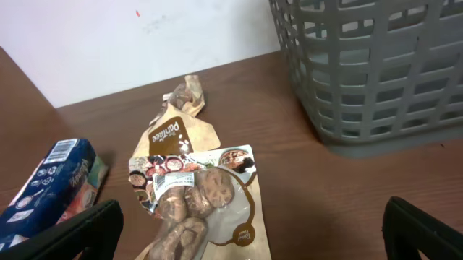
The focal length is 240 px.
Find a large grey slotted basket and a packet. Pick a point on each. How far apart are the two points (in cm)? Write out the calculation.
Large grey slotted basket: pixel (372, 50), depth ≈ 17.4 cm
Packet: pixel (201, 195), depth ≈ 25.8 cm
Gap in the image plane ≈ 19.0 cm
Depth gap = 25.8 − 17.4 = 8.4 cm
Distance = √(gap in the image plane² + depth gap²) = √(19.0² + 8.4²) = 20.8 cm
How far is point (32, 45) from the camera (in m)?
0.578
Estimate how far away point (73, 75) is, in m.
0.630
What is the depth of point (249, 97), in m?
0.464
